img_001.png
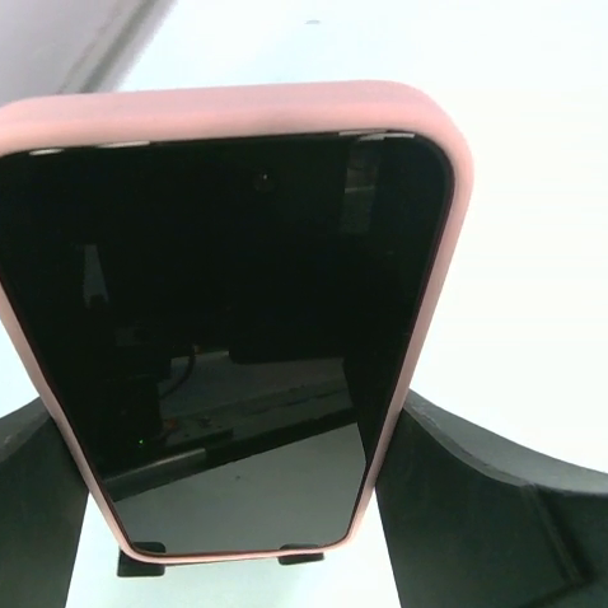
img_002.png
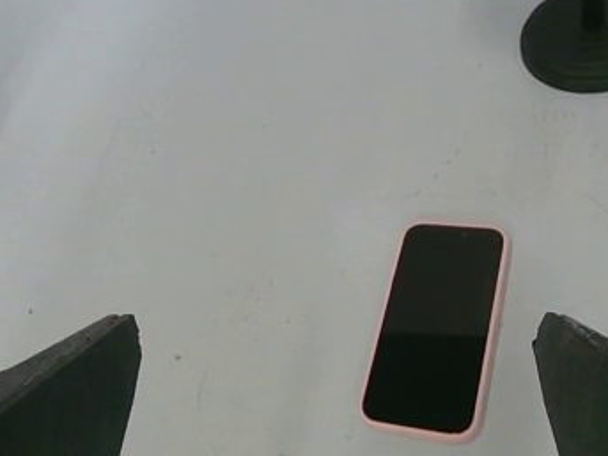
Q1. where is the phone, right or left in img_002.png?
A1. Right

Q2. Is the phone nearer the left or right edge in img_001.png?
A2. Left

